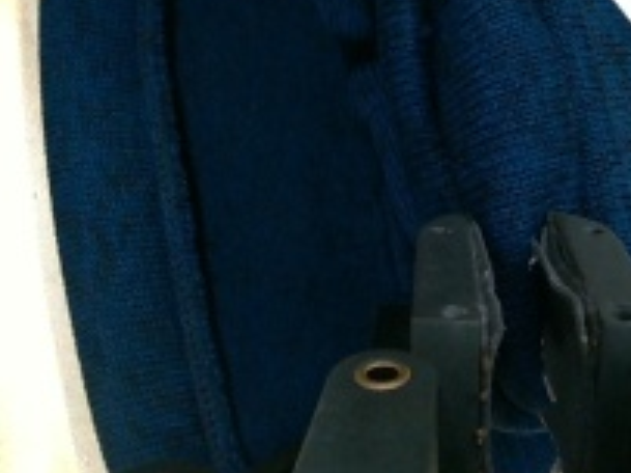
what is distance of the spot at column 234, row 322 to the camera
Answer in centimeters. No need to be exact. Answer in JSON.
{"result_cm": 18}
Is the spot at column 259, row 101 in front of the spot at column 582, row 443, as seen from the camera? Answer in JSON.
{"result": false}
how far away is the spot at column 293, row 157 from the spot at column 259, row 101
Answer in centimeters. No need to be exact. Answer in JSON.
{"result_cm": 2}
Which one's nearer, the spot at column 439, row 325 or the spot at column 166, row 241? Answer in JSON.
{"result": "spot at column 439, row 325"}
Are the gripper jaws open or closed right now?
The gripper is partly open, with a gap between its jaws.
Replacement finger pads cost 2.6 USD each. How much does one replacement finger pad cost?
One replacement finger pad costs 2.6 USD.
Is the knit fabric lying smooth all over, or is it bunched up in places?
bunched up in places
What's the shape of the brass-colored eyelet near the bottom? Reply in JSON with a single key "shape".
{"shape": "round ring"}
